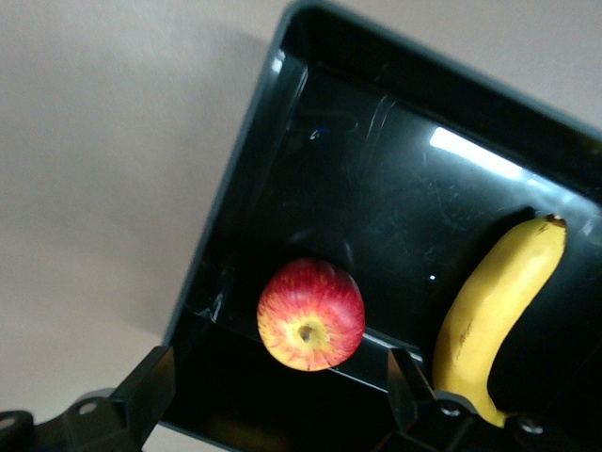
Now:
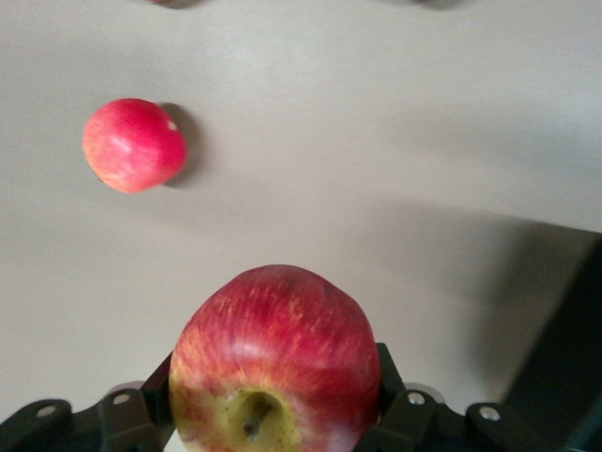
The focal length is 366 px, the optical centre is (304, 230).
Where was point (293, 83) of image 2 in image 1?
out of view
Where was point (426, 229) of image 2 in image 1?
[114, 28]
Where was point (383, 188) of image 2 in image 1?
out of view
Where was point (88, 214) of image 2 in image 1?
out of view
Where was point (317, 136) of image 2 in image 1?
out of view
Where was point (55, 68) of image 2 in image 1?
out of view
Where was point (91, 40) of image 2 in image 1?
out of view
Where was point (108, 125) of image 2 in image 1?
out of view
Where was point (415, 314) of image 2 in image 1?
[108, 156]
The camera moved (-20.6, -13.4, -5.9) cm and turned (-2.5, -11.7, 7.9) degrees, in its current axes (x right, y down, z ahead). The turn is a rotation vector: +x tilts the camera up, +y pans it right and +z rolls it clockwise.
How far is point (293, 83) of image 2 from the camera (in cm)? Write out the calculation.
In image 1: out of view, so can't triangulate
Estimated depth ≈ 30.3 cm
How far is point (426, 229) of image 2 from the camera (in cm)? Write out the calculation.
In image 1: (114, 28)
Lens distortion: small
Without the rotation = (114, 28) rotated by (2.5, 11.7, -7.9) degrees = (173, 47)
Disparity in x = 173 − 426 = -253 px
Pixels from centre = 173 − 304 = -131 px
Depth = (focal length × move right − pixels from centre × move ahead) / disparity = (366 × (-20.6) − (-131) × (-5.9)) / (-253) = (-7539.6 − 772.9) / (-253) = -8312.5 / (-253) = 32.9 cm
